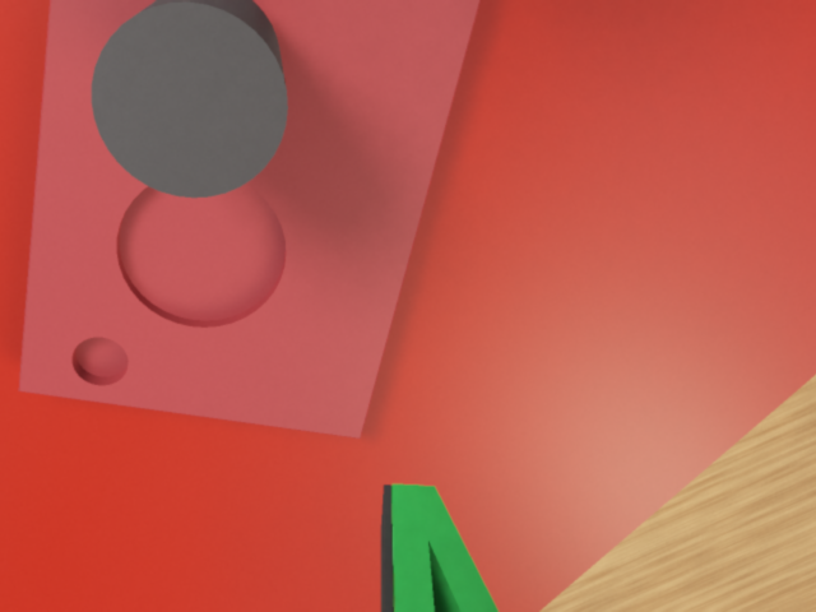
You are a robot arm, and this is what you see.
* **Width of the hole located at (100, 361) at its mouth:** 17 millimeters
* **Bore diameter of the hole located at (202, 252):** 49 millimeters
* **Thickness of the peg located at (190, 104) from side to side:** 38 millimeters
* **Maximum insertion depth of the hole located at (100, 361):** 6 millimeters
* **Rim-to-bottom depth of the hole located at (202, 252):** 5 millimeters
